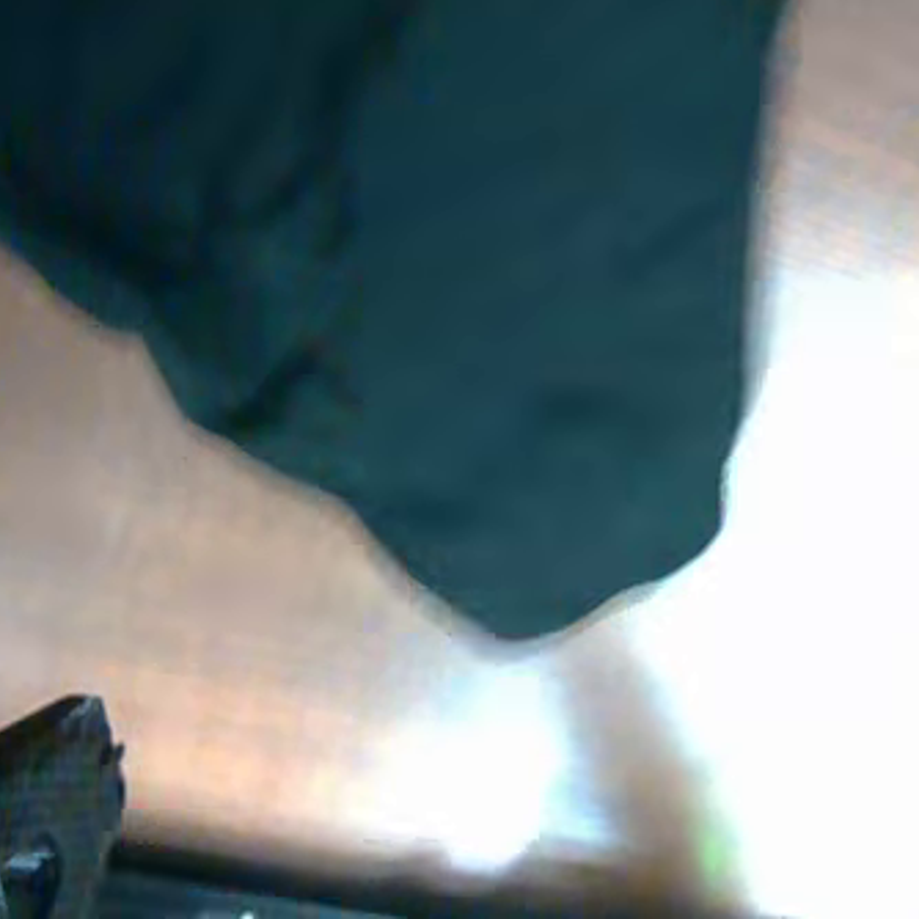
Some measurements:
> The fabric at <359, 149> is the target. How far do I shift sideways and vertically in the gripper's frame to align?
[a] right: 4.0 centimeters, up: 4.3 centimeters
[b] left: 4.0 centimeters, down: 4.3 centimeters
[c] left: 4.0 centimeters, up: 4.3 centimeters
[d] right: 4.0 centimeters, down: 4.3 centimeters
[c] left: 4.0 centimeters, up: 4.3 centimeters
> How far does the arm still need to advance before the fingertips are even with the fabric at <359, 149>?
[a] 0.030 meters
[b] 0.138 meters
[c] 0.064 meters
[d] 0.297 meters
[b] 0.138 meters
